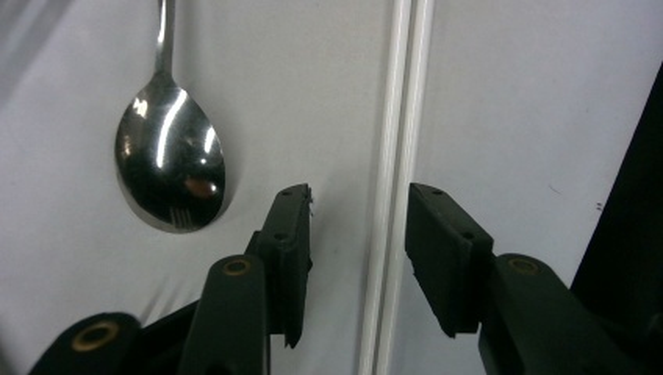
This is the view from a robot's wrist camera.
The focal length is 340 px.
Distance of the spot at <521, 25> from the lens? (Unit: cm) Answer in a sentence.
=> From where the picture was taken, the spot at <521, 25> is about 14.0cm away.
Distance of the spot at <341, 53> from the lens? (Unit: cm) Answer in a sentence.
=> From where the picture was taken, the spot at <341, 53> is about 13.3cm away.
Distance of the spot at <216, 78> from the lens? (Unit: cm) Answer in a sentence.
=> From where the picture was taken, the spot at <216, 78> is about 12.8cm away.
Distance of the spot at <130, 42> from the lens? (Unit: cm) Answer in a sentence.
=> From where the picture was taken, the spot at <130, 42> is about 12.7cm away.
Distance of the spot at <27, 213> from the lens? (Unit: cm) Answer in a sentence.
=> From where the picture was taken, the spot at <27, 213> is about 11.9cm away.
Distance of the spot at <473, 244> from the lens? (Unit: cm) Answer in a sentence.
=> From where the picture was taken, the spot at <473, 244> is about 7.0cm away.
